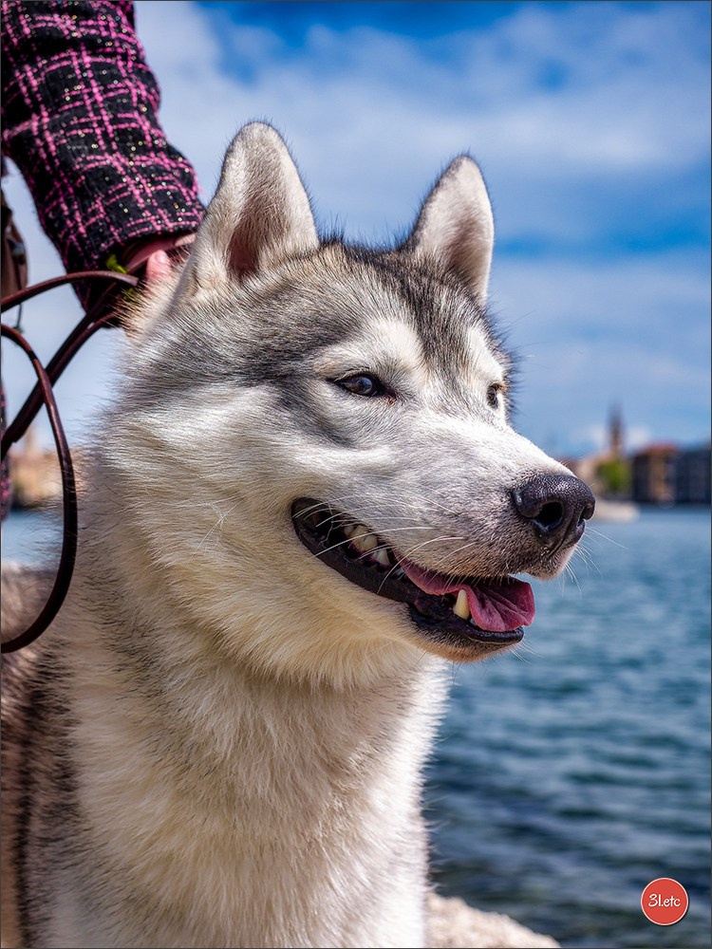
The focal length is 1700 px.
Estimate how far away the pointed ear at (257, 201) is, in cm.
95.5
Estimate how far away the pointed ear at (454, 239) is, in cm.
104.0
